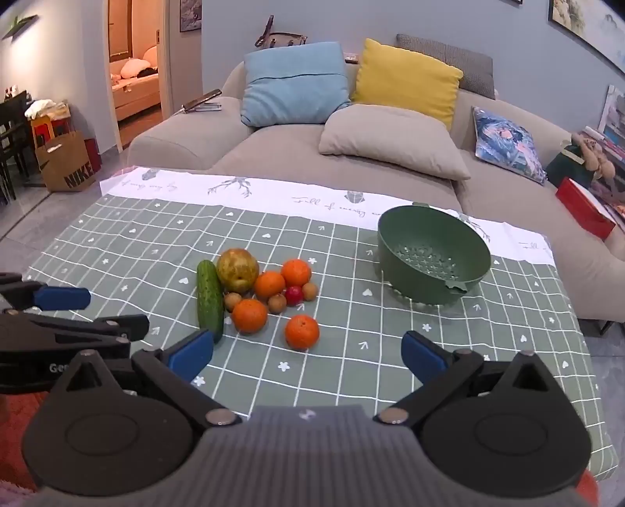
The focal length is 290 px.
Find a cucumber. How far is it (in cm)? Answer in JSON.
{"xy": [209, 286], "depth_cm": 39.0}
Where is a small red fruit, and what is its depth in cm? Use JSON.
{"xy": [293, 295], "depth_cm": 40.9}
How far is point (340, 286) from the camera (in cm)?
45.1
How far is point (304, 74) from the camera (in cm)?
100.1
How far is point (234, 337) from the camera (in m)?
0.372
